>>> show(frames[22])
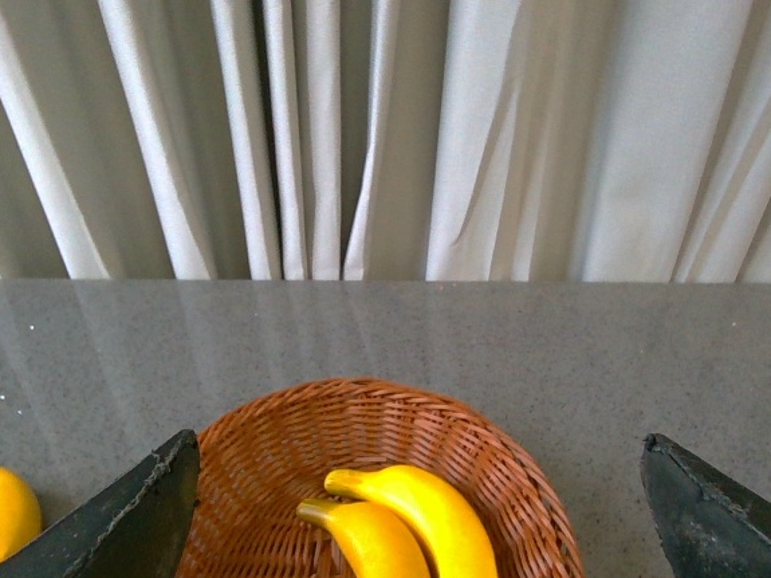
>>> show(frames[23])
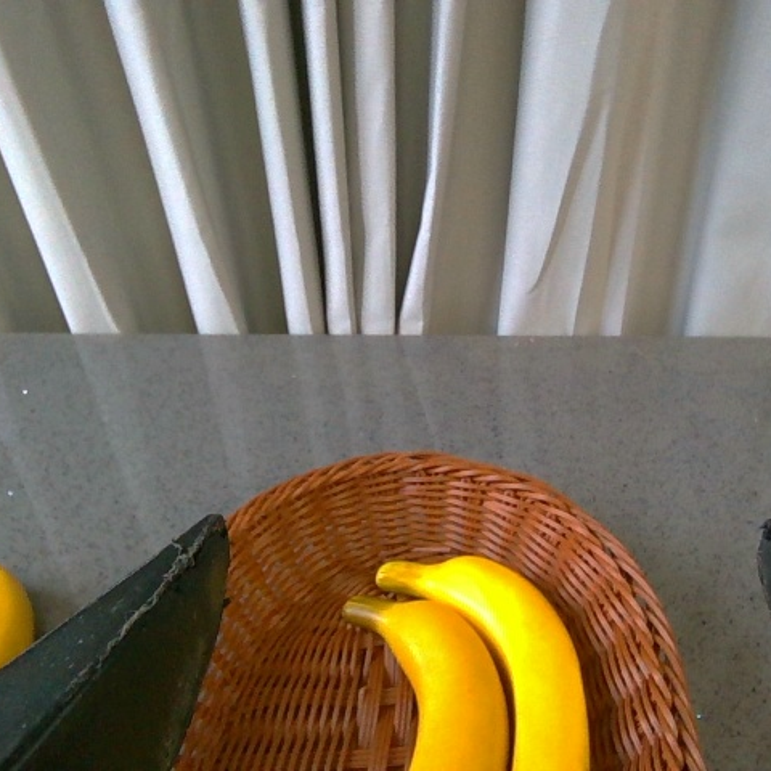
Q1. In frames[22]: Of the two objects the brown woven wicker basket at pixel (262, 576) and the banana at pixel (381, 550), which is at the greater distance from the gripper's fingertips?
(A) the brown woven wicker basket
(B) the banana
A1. A

